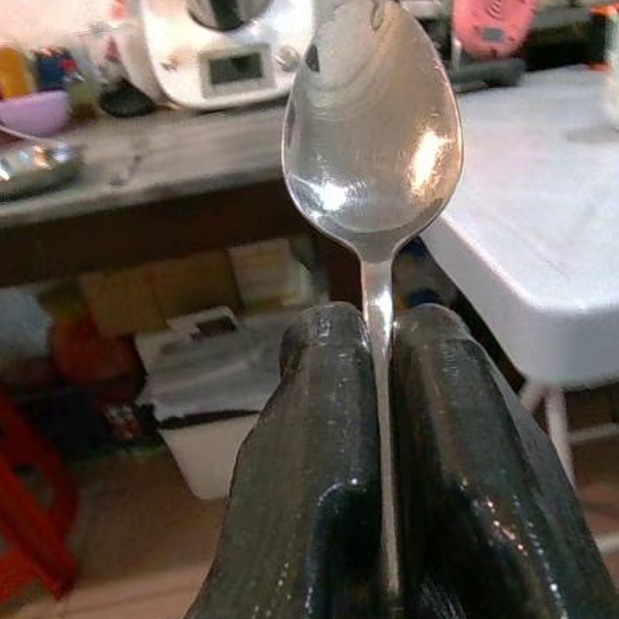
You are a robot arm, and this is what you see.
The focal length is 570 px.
1. Suppose a robot drags the purple bowl at (39, 115) a little to the right. Relative to the image, is that away from the centre or toward the centre?
Toward the centre
2. Which side of the frame should the arm head for if it wants to touch the purple bowl at (39, 115): left or right?
Left
